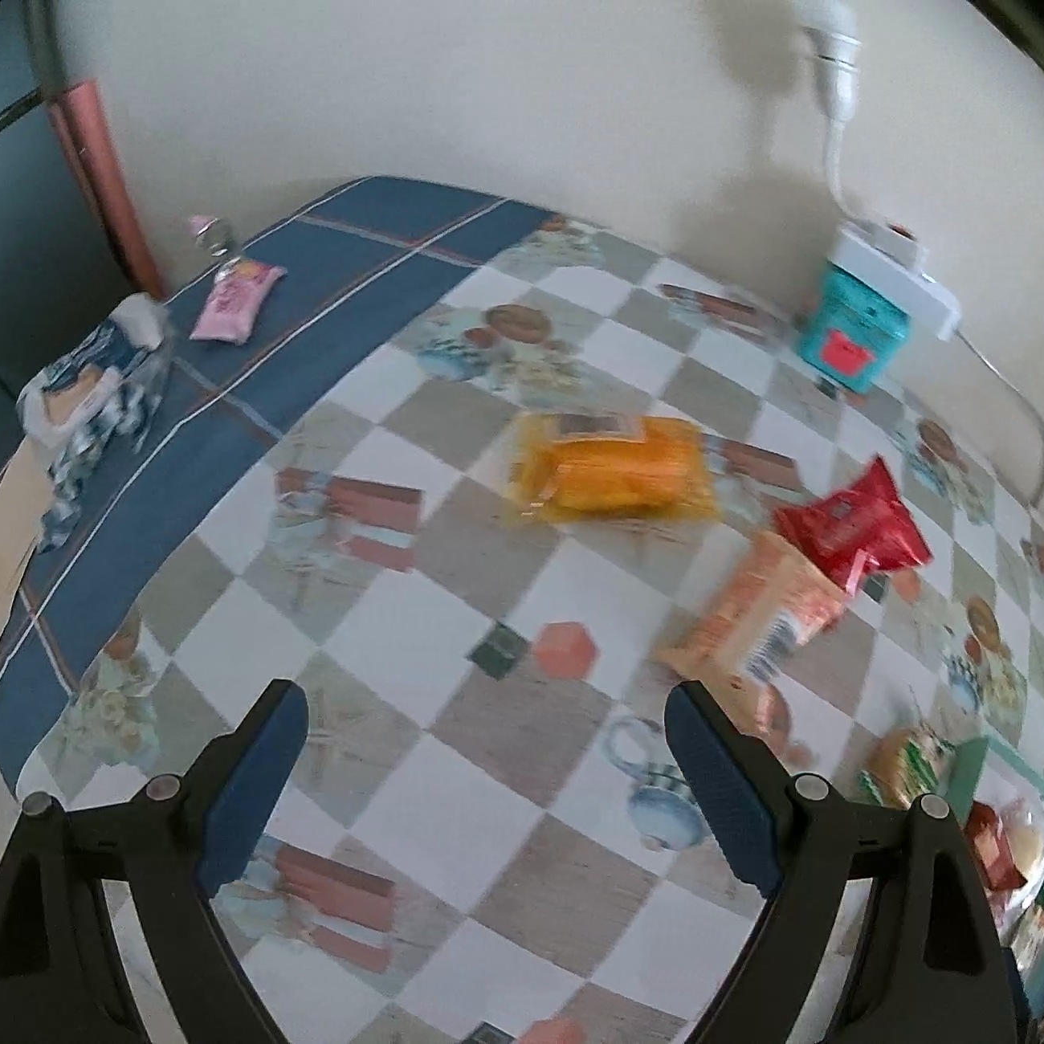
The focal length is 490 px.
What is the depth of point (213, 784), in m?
0.07
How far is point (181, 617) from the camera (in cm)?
23.6
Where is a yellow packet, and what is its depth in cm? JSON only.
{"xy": [607, 466], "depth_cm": 22.8}
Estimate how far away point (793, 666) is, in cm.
22.1
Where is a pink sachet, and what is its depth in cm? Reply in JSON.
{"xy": [228, 316], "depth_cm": 31.5}
